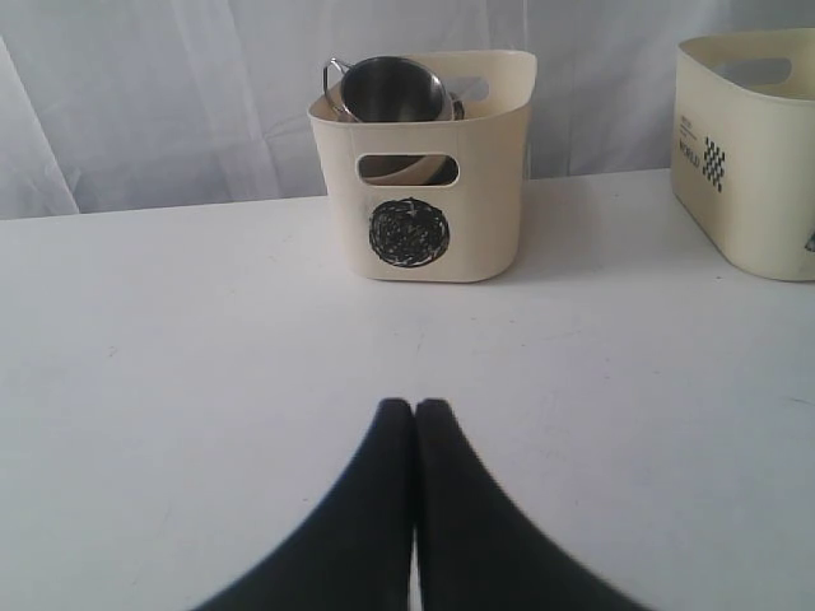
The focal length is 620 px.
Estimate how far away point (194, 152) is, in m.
0.779
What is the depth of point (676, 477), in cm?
33.3
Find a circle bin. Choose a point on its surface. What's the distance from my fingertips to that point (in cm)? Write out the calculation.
Where the fingertips would meet: pixel (414, 444), depth ≈ 12.0 cm
Circle bin: pixel (451, 232), depth ≈ 49.2 cm
Ahead = object depth - fingertip depth = 49.2 - 12.0 = 37.2 cm
Right of the fingertips ≈ 3.5 cm
Down from the fingertips ≈ -6.8 cm
Distance = √(ahead² + right² + down²) = √(37.2² + 3.5² + (-6.8)²) = 38.0 cm
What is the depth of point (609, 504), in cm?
32.2
